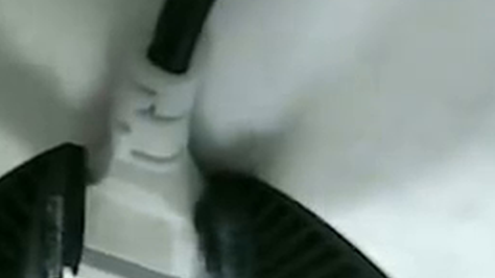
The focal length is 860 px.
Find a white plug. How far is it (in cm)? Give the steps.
Position in the image: (142, 246)
Edges: (86, 208), (197, 200)
Size in the image = √((197 − 86)² + (208 − 200)²) = 111 px
Actual size ≈ 1.6 cm
Distance from the camera = focal length × actual size ÷ size in the image = 860 × 1.6 ÷ 111 = 12.4 cm
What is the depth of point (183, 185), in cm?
11.8
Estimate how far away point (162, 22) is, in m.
0.10
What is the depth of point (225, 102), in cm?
10.8
